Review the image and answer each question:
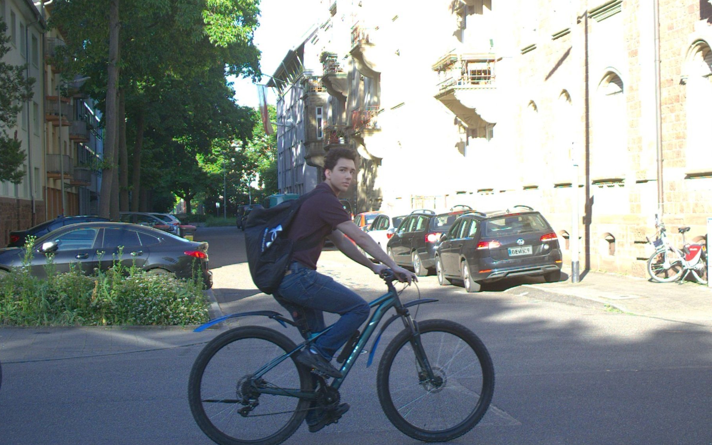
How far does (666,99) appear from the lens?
24.6m

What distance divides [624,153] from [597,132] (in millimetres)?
981

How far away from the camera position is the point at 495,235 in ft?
79.3

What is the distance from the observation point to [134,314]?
59.6 feet

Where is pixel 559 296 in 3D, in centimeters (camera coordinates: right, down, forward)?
(339, 122, 2252)

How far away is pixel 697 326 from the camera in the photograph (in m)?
16.6

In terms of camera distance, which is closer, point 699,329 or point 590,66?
point 699,329

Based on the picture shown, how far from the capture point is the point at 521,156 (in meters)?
35.3

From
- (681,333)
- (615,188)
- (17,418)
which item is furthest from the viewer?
(615,188)

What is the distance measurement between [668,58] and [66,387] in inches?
637

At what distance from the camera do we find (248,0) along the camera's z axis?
1504 inches

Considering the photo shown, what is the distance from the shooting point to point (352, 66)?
7016 cm

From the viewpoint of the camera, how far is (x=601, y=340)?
14.3m

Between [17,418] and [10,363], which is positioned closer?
[17,418]

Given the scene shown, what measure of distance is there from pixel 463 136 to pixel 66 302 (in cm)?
2632

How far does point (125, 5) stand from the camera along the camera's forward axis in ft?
131

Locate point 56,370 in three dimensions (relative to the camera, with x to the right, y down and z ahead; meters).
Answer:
(-2.81, 1.38, 12.69)

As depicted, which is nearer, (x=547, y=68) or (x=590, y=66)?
(x=590, y=66)

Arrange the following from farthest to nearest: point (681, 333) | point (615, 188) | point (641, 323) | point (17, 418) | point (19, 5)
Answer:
point (19, 5) > point (615, 188) > point (641, 323) > point (681, 333) > point (17, 418)

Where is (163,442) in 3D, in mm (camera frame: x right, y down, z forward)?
(-1215, 1374, 8524)

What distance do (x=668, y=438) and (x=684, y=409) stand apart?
3.61 ft

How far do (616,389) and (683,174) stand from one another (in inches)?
567

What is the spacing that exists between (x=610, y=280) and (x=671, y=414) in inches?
617
